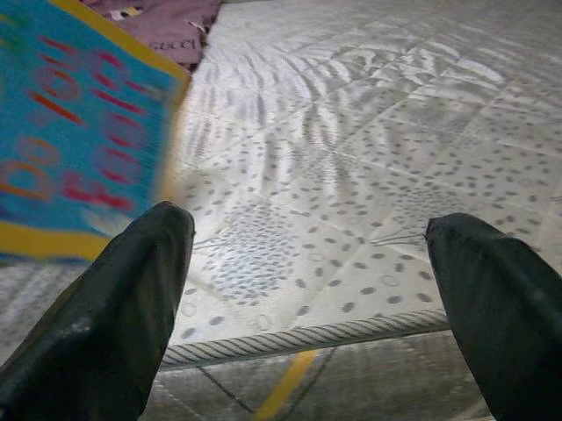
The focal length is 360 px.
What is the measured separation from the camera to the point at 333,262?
25.1 centimetres

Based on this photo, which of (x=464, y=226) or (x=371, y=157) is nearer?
(x=464, y=226)

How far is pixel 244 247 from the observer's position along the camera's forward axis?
0.881ft

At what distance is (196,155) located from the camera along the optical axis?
1.271 ft

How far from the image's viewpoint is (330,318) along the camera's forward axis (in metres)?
0.21

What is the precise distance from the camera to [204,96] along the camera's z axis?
53.0 cm

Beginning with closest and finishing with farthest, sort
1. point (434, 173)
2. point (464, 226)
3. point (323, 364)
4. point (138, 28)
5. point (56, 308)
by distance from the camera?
point (56, 308)
point (464, 226)
point (323, 364)
point (434, 173)
point (138, 28)

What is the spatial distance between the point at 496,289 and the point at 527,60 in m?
0.66

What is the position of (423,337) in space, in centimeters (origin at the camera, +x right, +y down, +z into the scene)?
(8.3, 7.5, 20.6)

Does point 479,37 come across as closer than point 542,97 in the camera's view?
No

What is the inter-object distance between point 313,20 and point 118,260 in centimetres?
99.8

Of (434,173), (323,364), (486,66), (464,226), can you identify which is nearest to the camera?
(464,226)

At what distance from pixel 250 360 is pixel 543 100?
0.48 m

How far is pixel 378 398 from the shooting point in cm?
20.6

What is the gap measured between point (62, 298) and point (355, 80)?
0.55 meters

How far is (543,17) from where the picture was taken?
2.689 ft

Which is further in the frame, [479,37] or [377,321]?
[479,37]

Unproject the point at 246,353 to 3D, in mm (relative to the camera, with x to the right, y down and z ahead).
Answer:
(-19, 83, 202)

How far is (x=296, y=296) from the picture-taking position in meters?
0.23

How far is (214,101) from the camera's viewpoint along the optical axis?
51.2cm

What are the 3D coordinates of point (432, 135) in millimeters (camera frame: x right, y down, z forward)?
(167, -79, 391)

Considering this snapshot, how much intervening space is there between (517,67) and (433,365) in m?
0.53

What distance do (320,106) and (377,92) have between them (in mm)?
91
